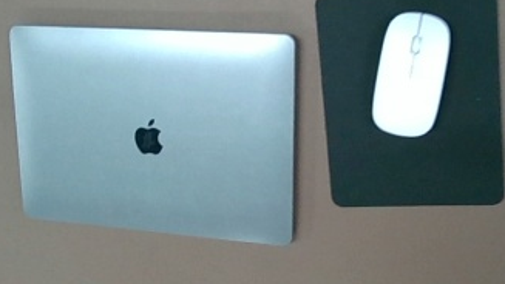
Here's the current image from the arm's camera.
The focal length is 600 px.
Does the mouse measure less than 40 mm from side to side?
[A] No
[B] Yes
A
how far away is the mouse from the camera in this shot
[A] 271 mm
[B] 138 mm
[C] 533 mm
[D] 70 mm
C
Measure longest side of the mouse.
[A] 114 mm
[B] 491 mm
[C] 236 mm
A
